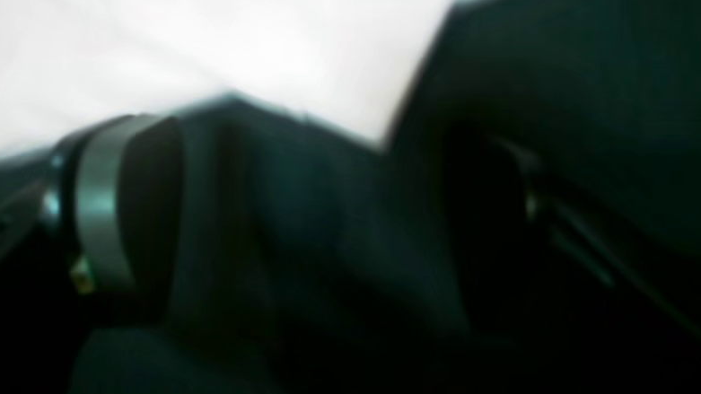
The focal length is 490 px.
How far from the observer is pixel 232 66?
13.7 centimetres

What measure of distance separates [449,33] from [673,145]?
5.4 cm

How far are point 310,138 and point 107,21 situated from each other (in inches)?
3.07

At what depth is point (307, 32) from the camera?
0.129 m

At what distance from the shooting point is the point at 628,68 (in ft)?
0.358

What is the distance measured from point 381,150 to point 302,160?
23 millimetres

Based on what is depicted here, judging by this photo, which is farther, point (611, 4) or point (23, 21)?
point (23, 21)

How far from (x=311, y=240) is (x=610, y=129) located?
0.080m

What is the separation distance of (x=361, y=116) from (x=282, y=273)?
0.054m

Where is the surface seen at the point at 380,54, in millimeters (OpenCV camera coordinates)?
(7, -36, 125)

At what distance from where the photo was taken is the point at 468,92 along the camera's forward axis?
0.398 feet

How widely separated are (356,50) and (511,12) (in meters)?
0.037

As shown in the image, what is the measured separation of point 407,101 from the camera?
0.126m

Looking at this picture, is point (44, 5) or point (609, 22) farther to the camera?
point (44, 5)

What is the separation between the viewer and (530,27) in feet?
0.373

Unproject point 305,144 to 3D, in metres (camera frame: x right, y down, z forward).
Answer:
(-0.013, -0.015, 0.136)

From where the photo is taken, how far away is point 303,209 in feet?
0.464

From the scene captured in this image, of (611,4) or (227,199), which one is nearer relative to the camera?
(611,4)

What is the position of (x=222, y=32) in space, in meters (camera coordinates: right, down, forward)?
(-0.036, -0.046, 0.136)

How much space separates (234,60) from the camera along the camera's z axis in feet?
0.447

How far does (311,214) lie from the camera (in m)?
0.141
